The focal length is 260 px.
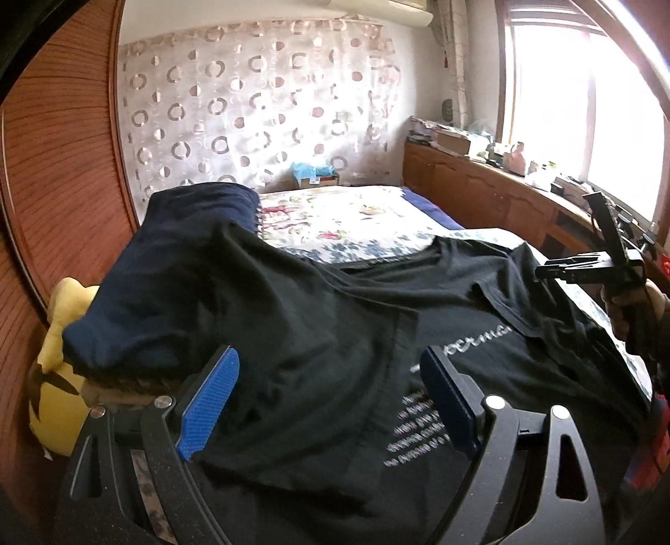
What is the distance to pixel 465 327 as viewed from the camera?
24.0 centimetres

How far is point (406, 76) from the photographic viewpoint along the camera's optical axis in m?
1.621

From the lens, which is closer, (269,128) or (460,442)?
(460,442)

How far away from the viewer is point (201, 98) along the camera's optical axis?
133.2cm

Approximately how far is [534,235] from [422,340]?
4.561ft

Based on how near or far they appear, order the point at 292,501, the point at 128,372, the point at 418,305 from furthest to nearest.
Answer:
the point at 418,305, the point at 128,372, the point at 292,501

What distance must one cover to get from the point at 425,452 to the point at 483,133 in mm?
2169

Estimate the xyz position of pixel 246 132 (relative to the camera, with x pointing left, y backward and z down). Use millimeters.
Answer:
(606, -1608, -1096)

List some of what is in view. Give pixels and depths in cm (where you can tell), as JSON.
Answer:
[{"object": "dark navy garment", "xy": [168, 268], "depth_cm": 19.8}, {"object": "bed", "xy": [356, 218], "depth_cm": 110.2}, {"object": "black T-shirt", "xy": [335, 356], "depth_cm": 19.6}, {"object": "white lettering", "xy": [423, 428], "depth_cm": 15.9}, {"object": "wooden wall panel", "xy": [55, 188]}, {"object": "patterned curtain", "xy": [260, 105], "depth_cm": 151.4}]

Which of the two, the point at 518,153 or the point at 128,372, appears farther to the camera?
the point at 518,153

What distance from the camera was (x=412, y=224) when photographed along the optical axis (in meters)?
1.071

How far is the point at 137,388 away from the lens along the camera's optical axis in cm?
14.7

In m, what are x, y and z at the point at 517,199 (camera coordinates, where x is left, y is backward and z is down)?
(-1.077, -1.137, -0.470)

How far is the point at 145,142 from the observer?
1.347 metres

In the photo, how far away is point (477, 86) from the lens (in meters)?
1.382

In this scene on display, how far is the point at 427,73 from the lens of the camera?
1.630 metres

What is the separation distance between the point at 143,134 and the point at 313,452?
2.152 meters

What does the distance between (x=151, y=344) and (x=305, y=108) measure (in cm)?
200.9
